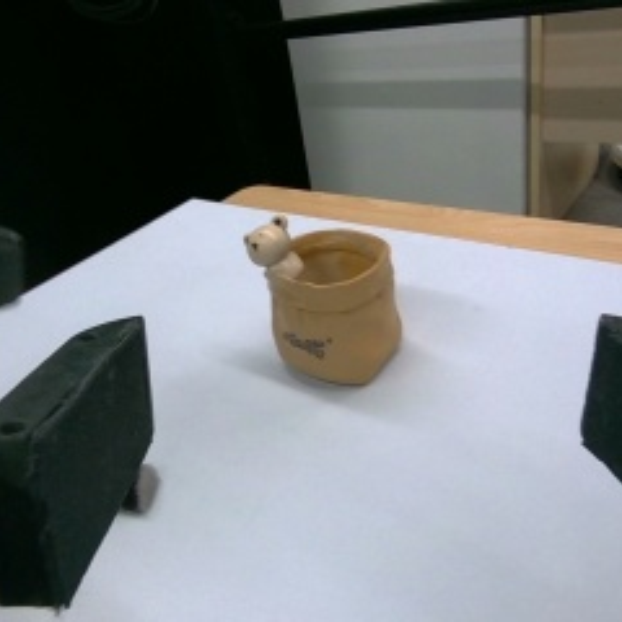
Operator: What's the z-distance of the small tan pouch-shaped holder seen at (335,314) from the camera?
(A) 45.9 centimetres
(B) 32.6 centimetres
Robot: B
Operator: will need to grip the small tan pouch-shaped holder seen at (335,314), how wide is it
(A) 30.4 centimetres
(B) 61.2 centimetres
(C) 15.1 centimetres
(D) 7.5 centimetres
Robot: D
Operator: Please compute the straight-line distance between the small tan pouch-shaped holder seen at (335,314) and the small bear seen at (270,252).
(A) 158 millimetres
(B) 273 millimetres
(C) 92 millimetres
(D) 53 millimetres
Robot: D
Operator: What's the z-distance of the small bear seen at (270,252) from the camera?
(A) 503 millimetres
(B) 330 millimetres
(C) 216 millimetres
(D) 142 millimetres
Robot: B
